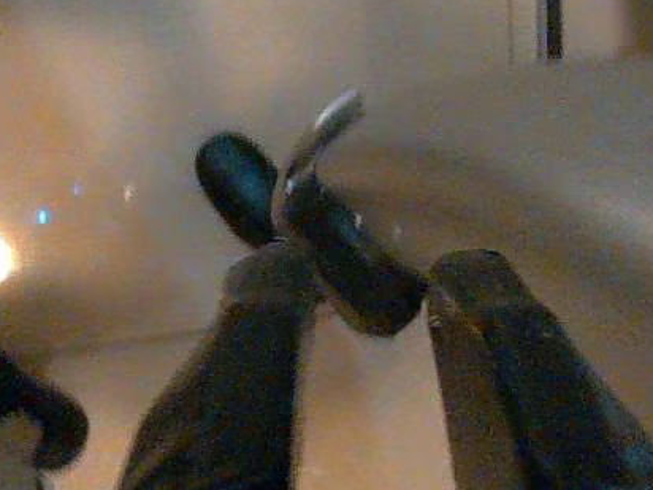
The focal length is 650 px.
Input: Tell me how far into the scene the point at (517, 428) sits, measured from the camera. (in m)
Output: 0.065
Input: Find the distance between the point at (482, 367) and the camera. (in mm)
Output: 73
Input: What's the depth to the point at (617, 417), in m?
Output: 0.066
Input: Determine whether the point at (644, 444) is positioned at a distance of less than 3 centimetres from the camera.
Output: No
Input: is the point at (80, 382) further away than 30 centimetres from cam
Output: Yes
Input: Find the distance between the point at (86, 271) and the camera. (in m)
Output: 0.582
